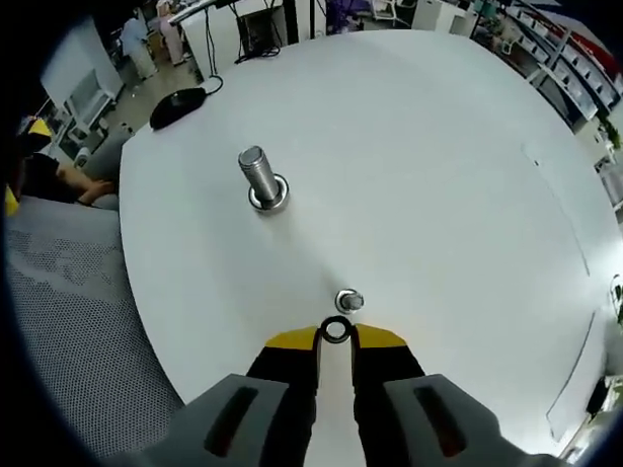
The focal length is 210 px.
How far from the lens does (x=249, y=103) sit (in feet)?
0.847

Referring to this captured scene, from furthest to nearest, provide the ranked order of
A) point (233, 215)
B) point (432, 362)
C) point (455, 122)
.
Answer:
point (455, 122) → point (233, 215) → point (432, 362)

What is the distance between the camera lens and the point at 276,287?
17.7 cm

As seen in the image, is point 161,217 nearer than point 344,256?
No

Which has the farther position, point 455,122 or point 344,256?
point 455,122

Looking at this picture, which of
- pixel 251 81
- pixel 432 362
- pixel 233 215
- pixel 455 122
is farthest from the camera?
pixel 251 81

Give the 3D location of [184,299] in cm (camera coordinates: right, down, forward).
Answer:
(-12.7, 6.5, 17.9)

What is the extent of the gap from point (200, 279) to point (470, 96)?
1.650 feet

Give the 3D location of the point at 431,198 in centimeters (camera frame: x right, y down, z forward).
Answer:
(12.2, -3.6, 19.2)

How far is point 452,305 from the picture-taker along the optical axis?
6.20 inches

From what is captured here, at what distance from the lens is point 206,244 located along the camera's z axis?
19.5 cm

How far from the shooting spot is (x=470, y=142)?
0.213m

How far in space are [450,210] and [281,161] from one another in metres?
0.186

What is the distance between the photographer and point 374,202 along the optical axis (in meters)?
0.194

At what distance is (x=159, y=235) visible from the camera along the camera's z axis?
203mm

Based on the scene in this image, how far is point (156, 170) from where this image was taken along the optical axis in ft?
0.777

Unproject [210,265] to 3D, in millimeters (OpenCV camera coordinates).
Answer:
(-98, 31, 187)

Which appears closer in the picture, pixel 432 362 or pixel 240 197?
pixel 432 362

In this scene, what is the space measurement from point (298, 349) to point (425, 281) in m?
0.137

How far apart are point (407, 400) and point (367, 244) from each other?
5.74 inches

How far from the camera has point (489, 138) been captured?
0.707ft

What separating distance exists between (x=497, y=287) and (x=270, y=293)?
231 millimetres

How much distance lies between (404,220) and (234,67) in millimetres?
423
